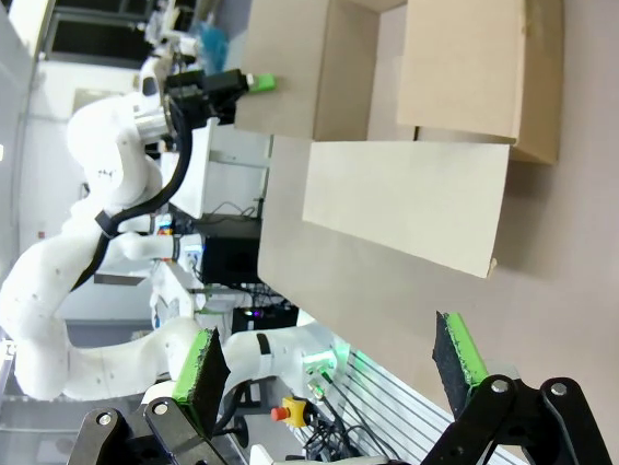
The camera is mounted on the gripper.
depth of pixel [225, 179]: 129 inches
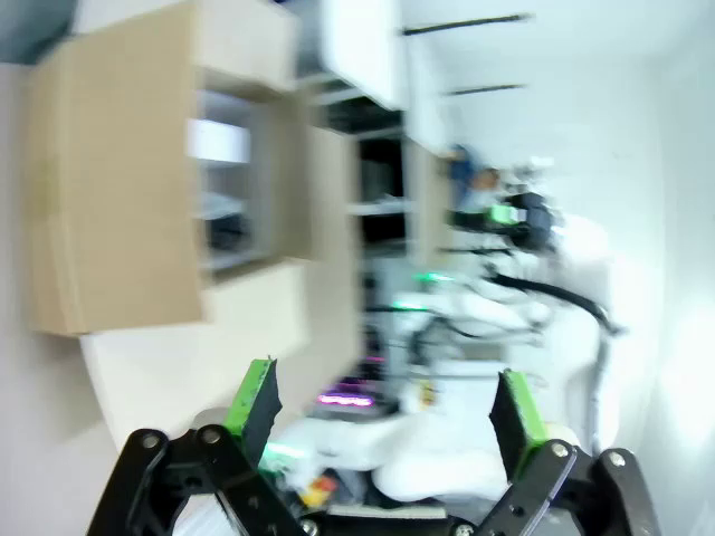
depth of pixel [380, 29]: 50 inches
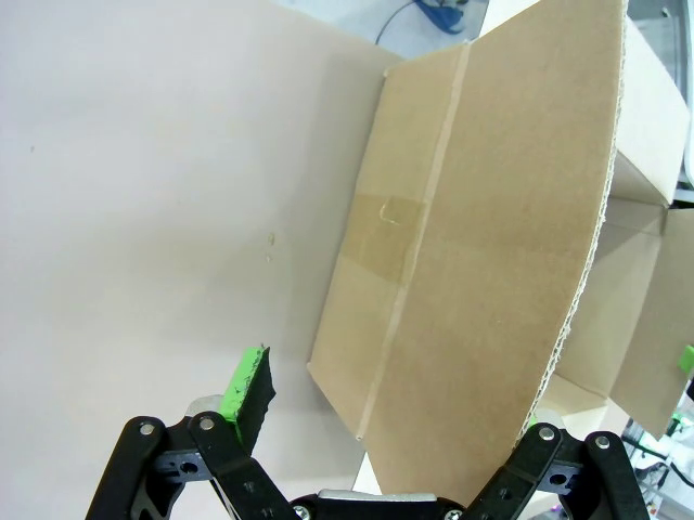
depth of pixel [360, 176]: 12 inches
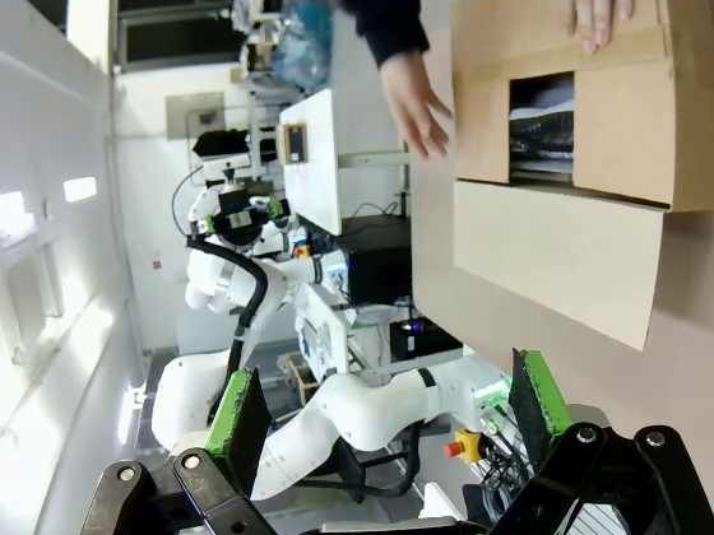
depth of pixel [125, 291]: 198 inches
